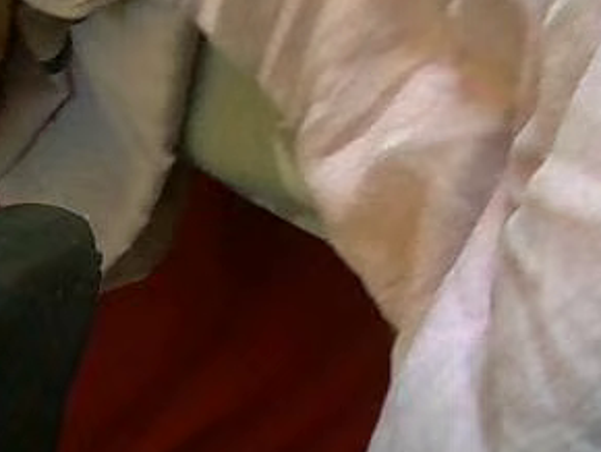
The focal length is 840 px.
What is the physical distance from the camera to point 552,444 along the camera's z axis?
0.068m

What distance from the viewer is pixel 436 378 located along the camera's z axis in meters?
0.089

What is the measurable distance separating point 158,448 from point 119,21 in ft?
1.117

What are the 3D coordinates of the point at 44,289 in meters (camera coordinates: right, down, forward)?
(-0.025, 0.006, 0.082)

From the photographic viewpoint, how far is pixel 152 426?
524mm

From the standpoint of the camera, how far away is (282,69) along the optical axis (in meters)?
0.181

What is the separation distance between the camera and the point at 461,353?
8.6 cm

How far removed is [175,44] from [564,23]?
0.553 ft

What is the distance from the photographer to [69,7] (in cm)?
25.3

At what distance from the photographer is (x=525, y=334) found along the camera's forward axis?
0.075m

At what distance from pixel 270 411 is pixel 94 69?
12.52 inches

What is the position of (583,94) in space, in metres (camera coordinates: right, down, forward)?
(0.027, -0.012, 0.077)

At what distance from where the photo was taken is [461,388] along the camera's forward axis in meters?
0.084

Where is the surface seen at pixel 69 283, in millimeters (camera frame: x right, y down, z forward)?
(-25, 6, 90)

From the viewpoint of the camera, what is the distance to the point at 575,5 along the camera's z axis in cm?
8.6
